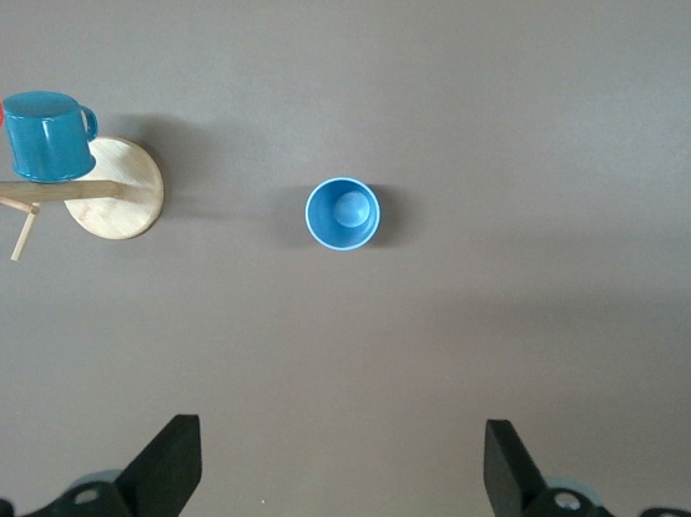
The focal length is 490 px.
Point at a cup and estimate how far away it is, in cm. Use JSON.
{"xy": [53, 128], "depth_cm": 46.2}
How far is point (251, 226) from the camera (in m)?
0.626
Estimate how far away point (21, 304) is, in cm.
65.6
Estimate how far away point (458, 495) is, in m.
0.682
